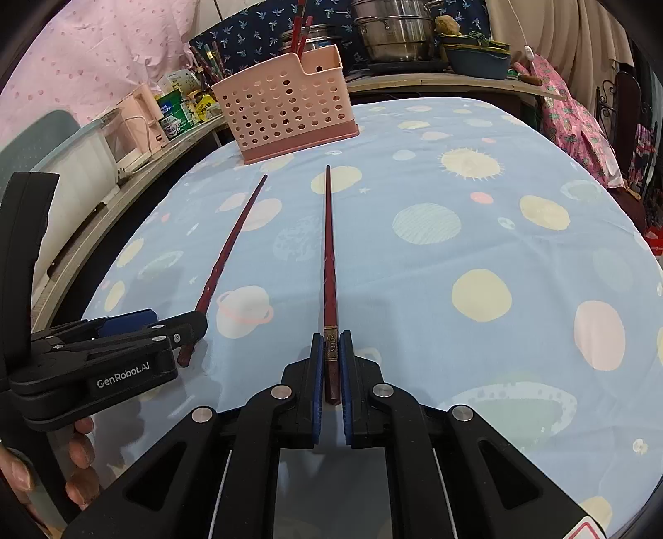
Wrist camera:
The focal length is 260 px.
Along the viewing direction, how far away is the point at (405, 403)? 6.9 cm.
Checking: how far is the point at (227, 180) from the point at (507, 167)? 35.5 cm.
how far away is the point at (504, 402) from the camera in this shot 8.5 cm.
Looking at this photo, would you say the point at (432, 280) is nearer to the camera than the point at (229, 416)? No.
